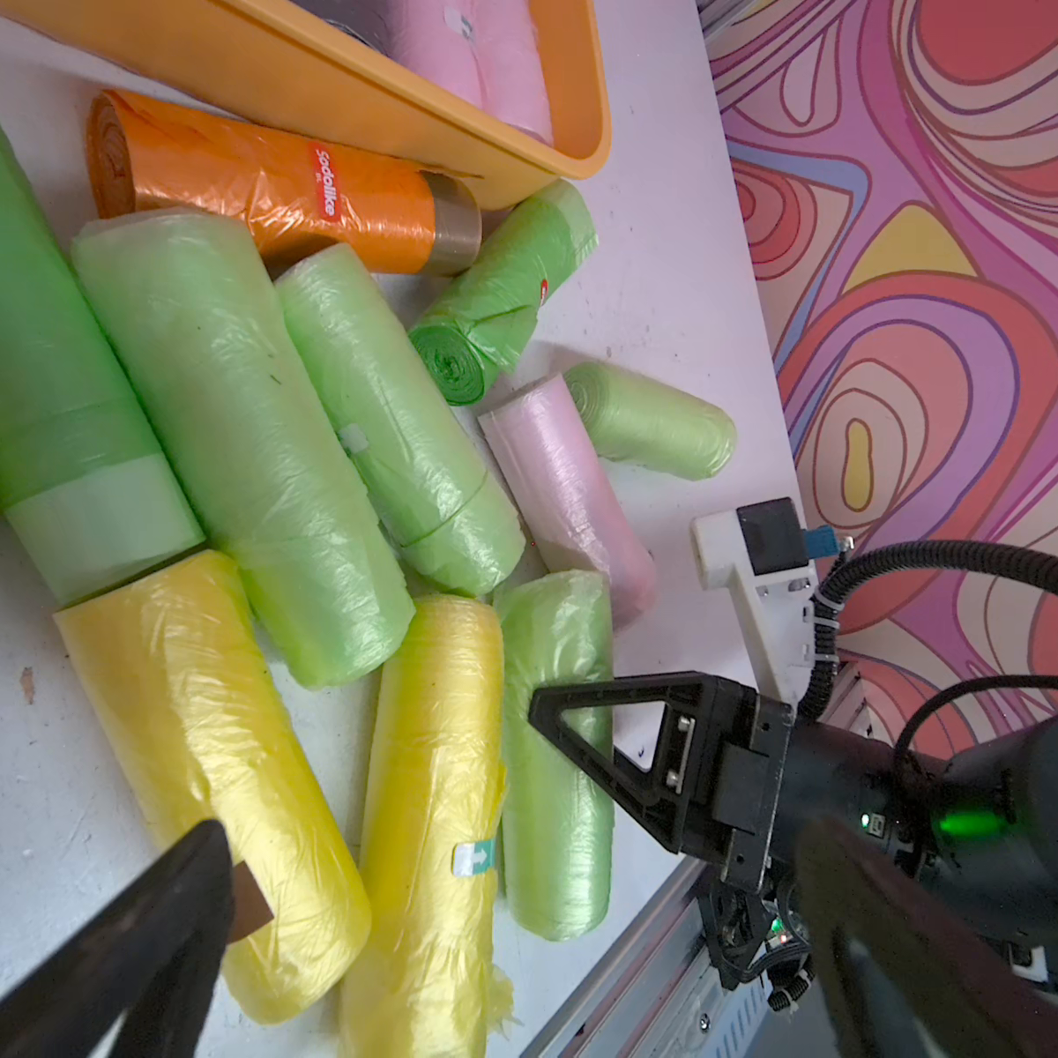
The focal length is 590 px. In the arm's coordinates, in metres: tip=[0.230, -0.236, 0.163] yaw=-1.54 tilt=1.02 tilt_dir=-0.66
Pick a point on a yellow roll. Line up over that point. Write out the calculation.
Yellow roll: pixel (227, 753)
Spot straight below the gripper: (237, 782)
Error right in the picture ≈ -0.004 m
Error up in the picture ≈ 0.007 m
Picture right, in the arm's axes = (cos(yaw), sin(yaw)) = (cos(-1.54), sin(-1.54)) = (0.031, -1.000)
Picture up, in the arm's axes = (-sin(yaw), cos(yaw)) = (1.000, 0.031)
Move = error right × picture right + error up × picture up = -0.004 × (0.031, -1.000) + 0.007 × (1.000, 0.031) = (0.007, 0.004) m
New position = tip + move = (0.230, -0.236) + (0.007, 0.004) = (0.237, -0.232) m
Length of the move = √(0.007² + 0.004²) = 0.008 m
Lined up already (within 0.02 m)? 0.008 < 0.02, so yes
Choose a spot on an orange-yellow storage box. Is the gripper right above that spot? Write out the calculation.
Orange-yellow storage box: pixel (300, 82)
Spot straight below the gripper: (237, 782)
Error right in the picture ≈ -0.006 m, after correcting for the viewing angle (in raw pixels, the point is right of the landing spot)
Error up in the picture ≈ 0.218 m
Picture right, in the arm's axes = (cos(yaw), sin(yaw)) = (cos(-1.54), sin(-1.54)) = (0.031, -1.000)
Picture up, in the arm's axes = (-sin(yaw), cos(yaw)) = (1.000, 0.031)
Move = error right × picture right + error up × picture up = -0.006 × (0.031, -1.000) + 0.218 × (1.000, 0.031) = (0.218, 0.013) m
New position = tip + move = (0.230, -0.236) + (0.218, 0.013) = (0.448, -0.223) m
Length of the move = √(0.218² + 0.013²) = 0.218 m
Lined up (within 0.02 m)? 0.218 ≥ 0.02, so no
